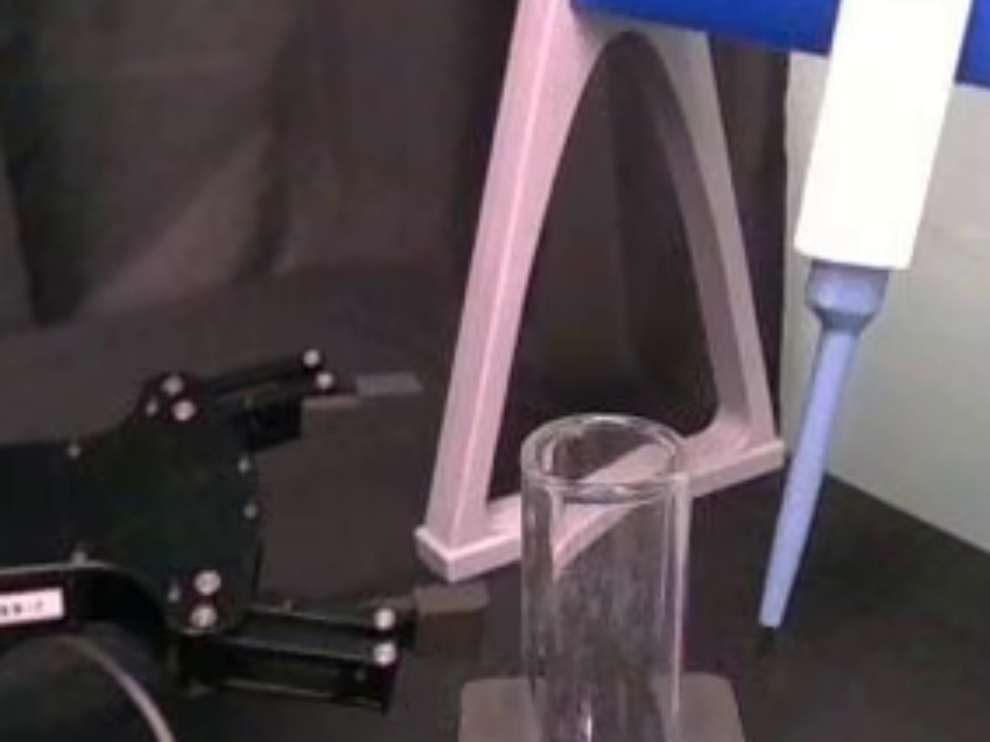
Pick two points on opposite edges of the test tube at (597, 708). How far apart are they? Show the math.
Real size ≈ 1.5 cm
Opposite edges: (531, 710), (675, 707)
Size in the image = sqrt((675 - 531)^2 + (710 - 707)^2) = 144 px
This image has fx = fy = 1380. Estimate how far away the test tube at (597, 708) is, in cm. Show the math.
Distance = focal length * real size / size in the image = 1380 * 1.5 / 144 = 14.4 cm
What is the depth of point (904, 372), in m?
0.915
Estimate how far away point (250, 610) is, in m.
0.328
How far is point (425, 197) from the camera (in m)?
0.871
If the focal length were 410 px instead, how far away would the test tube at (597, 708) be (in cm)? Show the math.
Distance = focal length * real size / size in the image = 410 * 1.5 / 144 = 4.3 cm
